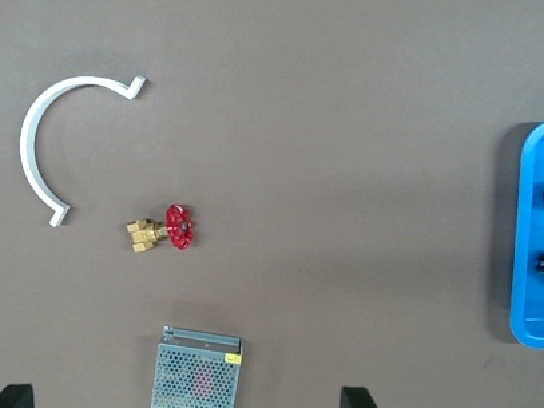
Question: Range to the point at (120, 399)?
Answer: 64.1 cm

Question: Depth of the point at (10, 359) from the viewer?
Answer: 62.4 cm

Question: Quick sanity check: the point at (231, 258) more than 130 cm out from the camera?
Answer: no

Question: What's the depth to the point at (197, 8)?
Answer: 57.9 cm

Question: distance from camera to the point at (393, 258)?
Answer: 63.7 cm

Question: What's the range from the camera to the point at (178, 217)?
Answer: 57.0 cm

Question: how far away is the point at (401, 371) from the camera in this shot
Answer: 65.8 cm

